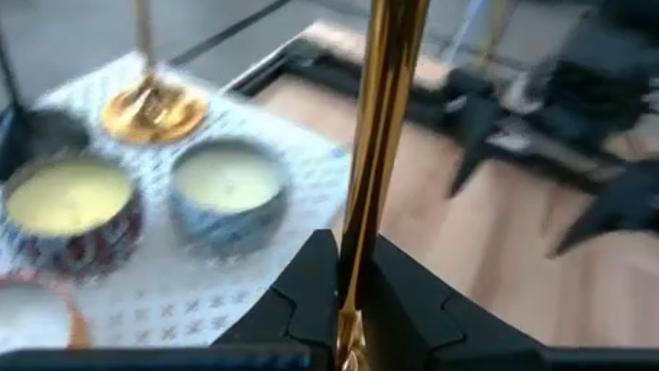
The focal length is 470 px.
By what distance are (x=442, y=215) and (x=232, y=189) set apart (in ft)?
1.040

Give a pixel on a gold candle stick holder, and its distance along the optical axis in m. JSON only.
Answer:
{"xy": [388, 109], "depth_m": 0.070}

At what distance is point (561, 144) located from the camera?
0.350 metres

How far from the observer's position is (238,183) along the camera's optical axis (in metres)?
0.232

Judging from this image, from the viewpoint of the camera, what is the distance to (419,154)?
22.18 inches

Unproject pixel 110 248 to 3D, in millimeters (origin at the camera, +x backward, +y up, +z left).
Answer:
(-215, -30, 103)

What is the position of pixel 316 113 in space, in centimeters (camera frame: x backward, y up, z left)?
(-57.3, 8.8, 1.7)

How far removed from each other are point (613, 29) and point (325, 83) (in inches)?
13.70

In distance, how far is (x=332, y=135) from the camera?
0.548 meters

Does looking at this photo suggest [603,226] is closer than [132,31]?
Yes

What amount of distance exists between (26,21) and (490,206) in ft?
8.066

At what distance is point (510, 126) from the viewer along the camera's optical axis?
0.365 metres

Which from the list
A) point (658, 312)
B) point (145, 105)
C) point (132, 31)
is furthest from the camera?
point (132, 31)

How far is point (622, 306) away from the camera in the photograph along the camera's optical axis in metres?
0.454

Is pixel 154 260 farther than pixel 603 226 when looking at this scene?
No

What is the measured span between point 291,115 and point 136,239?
353mm

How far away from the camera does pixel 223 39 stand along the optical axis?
230.5 centimetres

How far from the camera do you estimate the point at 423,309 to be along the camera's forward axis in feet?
0.230
